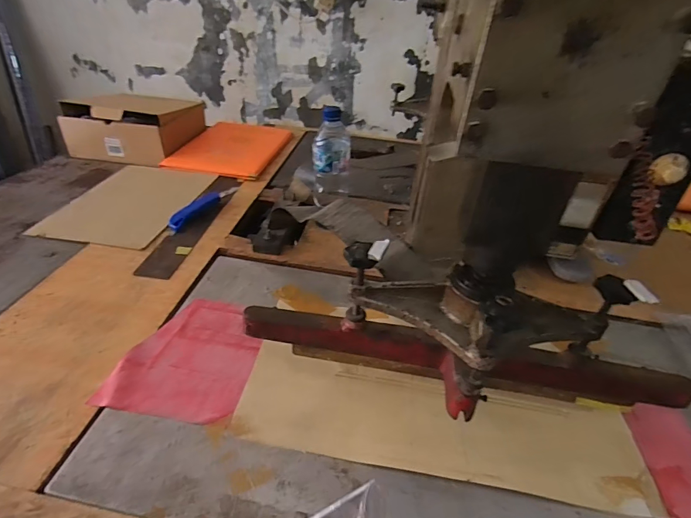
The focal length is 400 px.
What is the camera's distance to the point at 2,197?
2.738ft

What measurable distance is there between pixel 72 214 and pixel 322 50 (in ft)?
4.008

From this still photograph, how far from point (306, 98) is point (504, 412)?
1.556m

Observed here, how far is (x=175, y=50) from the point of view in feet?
5.698

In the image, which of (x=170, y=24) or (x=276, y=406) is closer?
(x=276, y=406)

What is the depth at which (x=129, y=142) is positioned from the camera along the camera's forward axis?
0.988 metres

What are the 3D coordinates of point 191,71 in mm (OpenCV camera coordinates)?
(-690, -837, 1775)

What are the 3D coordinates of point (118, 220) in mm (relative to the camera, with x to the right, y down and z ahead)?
(-448, -76, 780)

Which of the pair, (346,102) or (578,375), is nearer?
(578,375)

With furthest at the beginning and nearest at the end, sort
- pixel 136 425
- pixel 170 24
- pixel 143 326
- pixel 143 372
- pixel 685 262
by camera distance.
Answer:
1. pixel 170 24
2. pixel 685 262
3. pixel 143 326
4. pixel 143 372
5. pixel 136 425

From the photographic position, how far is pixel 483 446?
1.448ft

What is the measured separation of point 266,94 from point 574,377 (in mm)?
1670

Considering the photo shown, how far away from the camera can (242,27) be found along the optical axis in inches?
63.89

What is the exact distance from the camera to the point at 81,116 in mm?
957

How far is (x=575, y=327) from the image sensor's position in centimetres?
40.6

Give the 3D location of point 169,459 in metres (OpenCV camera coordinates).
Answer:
(-0.180, 0.204, 0.405)

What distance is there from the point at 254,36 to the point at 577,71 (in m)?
1.669

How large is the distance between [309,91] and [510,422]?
1565mm

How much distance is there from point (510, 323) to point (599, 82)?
178 mm

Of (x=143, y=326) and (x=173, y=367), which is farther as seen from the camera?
(x=143, y=326)

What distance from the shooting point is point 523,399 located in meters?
0.516

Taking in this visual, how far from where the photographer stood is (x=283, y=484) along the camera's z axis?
39.5 cm

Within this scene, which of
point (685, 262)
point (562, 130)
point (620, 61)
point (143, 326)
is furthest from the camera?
point (685, 262)
